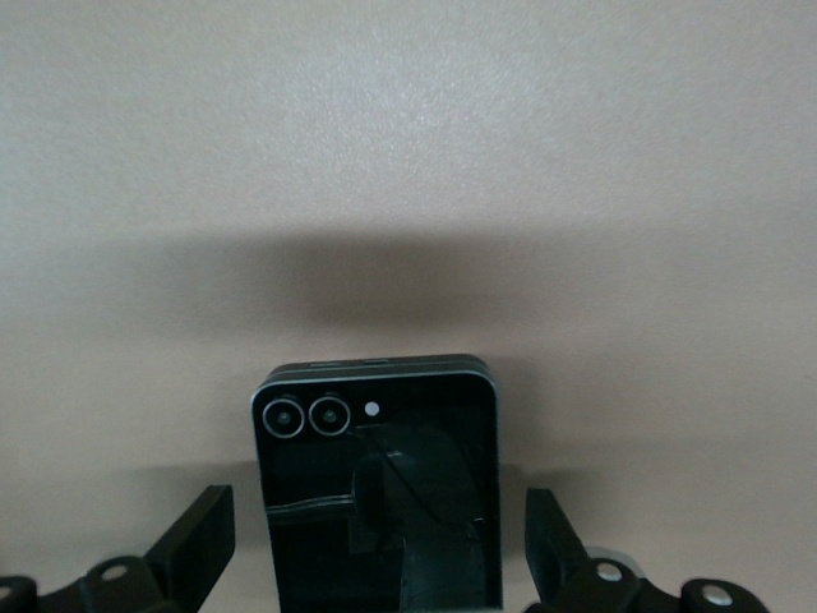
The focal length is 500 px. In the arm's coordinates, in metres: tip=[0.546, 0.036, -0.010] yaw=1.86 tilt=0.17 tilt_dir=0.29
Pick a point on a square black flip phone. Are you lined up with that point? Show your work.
Square black flip phone: at (377, 480)
Where the gripper would land: (381, 499)
Error right in the picture ≈ 0.001 m
Error up in the picture ≈ 0.017 m
Picture right, in the arm's axes = (cos(yaw), sin(yaw)) = (cos(1.86), sin(1.86)) = (-0.285, 0.958)
Picture up, in the arm's axes = (-sin(yaw), cos(yaw)) = (-0.958, -0.285)
Move = error right · picture right + error up · picture up = 0.001 · (-0.285, 0.958) + 0.017 · (-0.958, -0.285) = (-0.017, -0.004) m
Target = tip + move = (0.546, 0.036) + (-0.017, -0.004) = (0.529, 0.032) m
Length of the move = √((-0.017)² + (-0.004)²) = 0.017 m
Lined up (within 0.02 m)? 0.017 < 0.02, so yes
